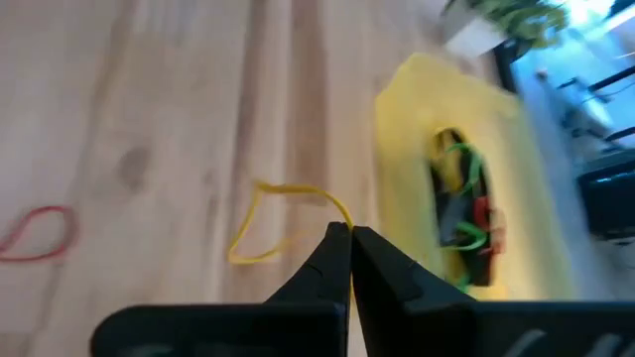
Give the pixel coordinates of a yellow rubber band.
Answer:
(260, 227)

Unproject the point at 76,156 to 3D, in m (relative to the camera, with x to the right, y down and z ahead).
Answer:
(-0.156, -0.014, 0.199)

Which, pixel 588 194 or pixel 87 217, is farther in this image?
pixel 588 194

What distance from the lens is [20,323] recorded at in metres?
0.16

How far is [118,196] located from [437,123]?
0.34 meters

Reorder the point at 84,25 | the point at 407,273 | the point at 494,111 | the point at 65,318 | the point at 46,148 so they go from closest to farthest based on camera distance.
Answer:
the point at 407,273 → the point at 65,318 → the point at 46,148 → the point at 84,25 → the point at 494,111

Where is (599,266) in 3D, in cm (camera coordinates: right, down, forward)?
(183.8, 58.5, 212.9)

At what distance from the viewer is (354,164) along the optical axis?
31.0 centimetres

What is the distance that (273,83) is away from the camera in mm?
293

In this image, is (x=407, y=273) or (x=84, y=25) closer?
(x=407, y=273)

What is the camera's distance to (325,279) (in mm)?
67

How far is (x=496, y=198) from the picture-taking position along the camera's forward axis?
15.48 inches

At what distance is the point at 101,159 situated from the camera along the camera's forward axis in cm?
20.5

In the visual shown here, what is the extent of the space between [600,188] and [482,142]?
2510 mm

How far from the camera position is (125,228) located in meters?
0.20

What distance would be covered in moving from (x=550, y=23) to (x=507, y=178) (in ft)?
0.64

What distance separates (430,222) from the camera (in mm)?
247

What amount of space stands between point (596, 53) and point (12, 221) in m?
4.67
